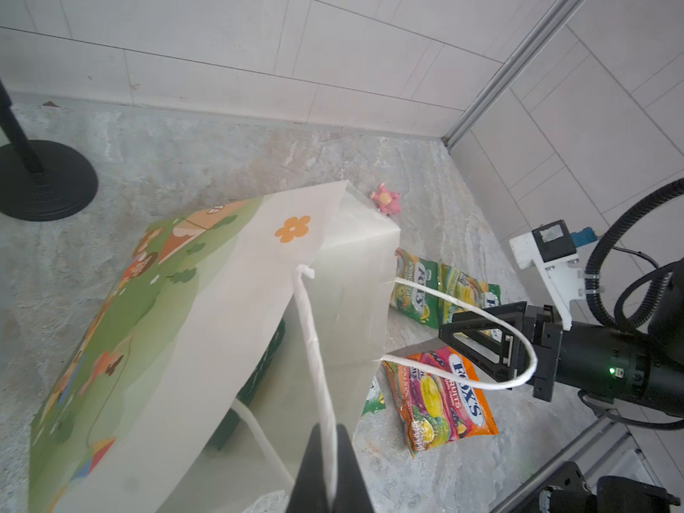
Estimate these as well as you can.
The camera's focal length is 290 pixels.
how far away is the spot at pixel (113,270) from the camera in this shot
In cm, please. 34.2 centimeters
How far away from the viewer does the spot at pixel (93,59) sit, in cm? 42.4 centimeters
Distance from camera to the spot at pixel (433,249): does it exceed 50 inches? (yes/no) No
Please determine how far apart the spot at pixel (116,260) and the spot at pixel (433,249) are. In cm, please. 53.8 centimeters
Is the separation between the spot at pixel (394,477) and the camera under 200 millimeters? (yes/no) No
